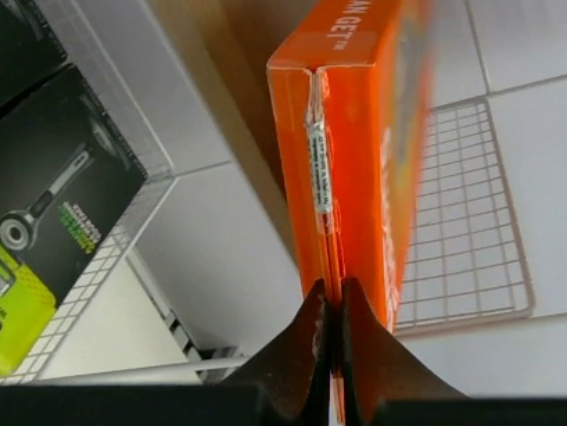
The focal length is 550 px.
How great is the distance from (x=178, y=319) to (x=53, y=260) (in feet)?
0.845

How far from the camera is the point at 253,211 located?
468 millimetres

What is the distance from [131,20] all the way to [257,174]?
248 mm

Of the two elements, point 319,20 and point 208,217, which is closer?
point 319,20

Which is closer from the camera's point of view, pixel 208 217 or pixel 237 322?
pixel 208 217

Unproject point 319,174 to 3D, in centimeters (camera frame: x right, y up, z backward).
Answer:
(0.8, 0.8, -11.8)

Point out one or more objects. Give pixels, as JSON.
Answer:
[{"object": "wire grid", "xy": [470, 235]}]

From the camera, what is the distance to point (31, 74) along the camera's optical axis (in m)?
0.342

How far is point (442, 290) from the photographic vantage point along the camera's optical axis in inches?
8.96

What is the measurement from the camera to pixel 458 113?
341mm

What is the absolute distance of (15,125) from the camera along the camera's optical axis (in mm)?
323

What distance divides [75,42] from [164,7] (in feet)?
0.841

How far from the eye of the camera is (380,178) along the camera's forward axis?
0.416 ft

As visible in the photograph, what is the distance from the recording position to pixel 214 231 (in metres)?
0.484

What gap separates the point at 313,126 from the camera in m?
0.113

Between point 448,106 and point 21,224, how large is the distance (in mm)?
266

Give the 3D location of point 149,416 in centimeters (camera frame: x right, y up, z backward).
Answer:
(-0.8, -1.2, -3.4)
